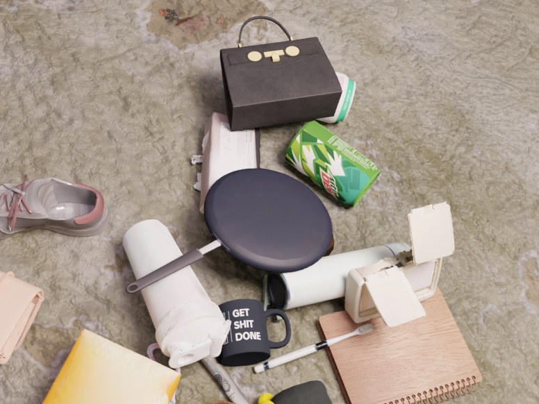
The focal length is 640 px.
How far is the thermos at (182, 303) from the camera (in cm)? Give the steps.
Edges: (137, 222), (215, 357)
Actual size across the line of sight ≈ 21.9 cm
Apparent size = √((215 - 137)² + (357 - 222)²) = 156 px
Depth = focal length × actual size / apparent size = 640 × 21.9 / 156 = 89.8 cm
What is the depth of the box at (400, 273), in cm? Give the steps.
Edges: (345, 310), (450, 207)
Actual size across the line of sight ≈ 20.4 cm
Apparent size = √((450 - 345)² + (310 - 207)²) = 147 px
Depth = focal length × actual size / apparent size = 640 × 20.4 / 147 = 88.8 cm
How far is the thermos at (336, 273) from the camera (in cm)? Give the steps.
Edges: (268, 285), (409, 250)
Actual size across the line of sight ≈ 22.1 cm
Apparent size = √((409 - 268)² + (285 - 250)²) = 145 px
Depth = focal length × actual size / apparent size = 640 × 22.1 / 145 = 97.5 cm
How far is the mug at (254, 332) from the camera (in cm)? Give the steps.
Edges: (227, 335), (291, 335)
Actual size across the line of sight ≈ 9.1 cm
Apparent size = 291 - 227 = 64 px
Depth = focal length × actual size / apparent size = 640 × 9.1 / 64 = 91.0 cm
